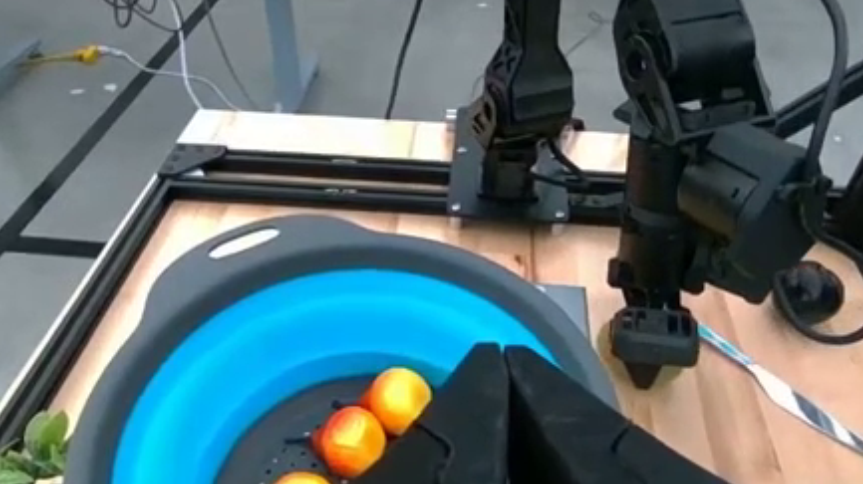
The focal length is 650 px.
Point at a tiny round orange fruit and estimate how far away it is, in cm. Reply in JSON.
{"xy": [349, 441], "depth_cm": 29.3}
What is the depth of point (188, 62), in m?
2.655
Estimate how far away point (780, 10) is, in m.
3.167
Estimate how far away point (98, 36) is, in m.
2.788
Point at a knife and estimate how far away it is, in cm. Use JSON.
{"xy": [780, 391], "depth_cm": 53.3}
